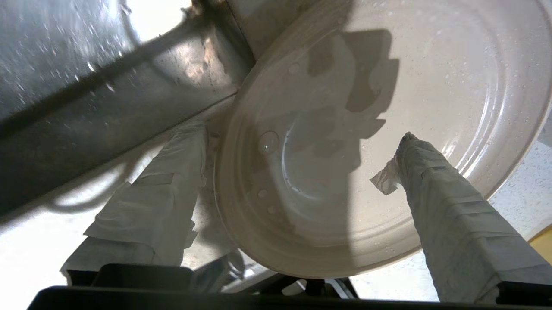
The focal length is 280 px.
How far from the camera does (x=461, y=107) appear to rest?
173 mm

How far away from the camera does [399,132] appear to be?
0.176 m

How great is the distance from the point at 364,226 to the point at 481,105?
11.0 centimetres

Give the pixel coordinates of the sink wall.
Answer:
(86, 85)

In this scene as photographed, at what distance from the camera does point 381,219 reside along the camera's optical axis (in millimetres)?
205

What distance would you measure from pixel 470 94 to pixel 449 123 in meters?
0.020

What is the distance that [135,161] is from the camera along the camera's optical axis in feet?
0.507

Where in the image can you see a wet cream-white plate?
[366,129]

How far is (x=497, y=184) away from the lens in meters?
0.188

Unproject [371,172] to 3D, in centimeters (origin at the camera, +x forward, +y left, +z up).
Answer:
(18.6, -6.3, -1.1)

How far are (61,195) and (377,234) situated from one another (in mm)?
208

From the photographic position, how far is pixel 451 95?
0.552ft

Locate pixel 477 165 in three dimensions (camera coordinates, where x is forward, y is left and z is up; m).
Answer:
(0.191, -0.139, -0.006)

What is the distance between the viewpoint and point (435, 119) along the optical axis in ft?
0.576

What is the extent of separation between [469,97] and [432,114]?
24 millimetres

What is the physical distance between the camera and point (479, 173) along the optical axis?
0.628 feet
